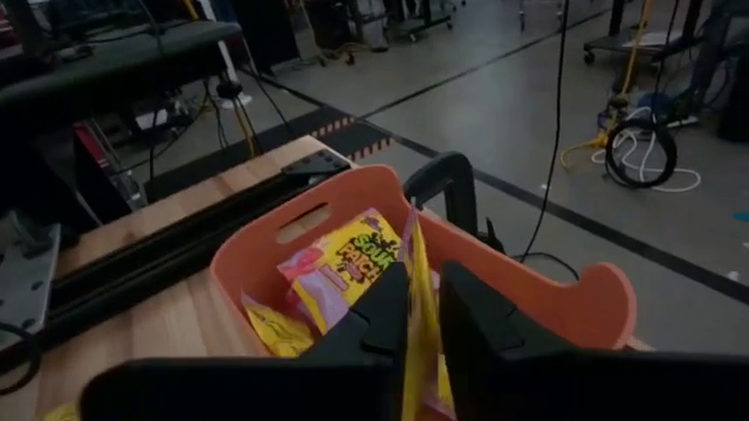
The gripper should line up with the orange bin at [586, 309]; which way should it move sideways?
right
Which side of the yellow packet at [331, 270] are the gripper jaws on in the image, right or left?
right
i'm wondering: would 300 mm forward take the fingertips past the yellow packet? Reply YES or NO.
YES
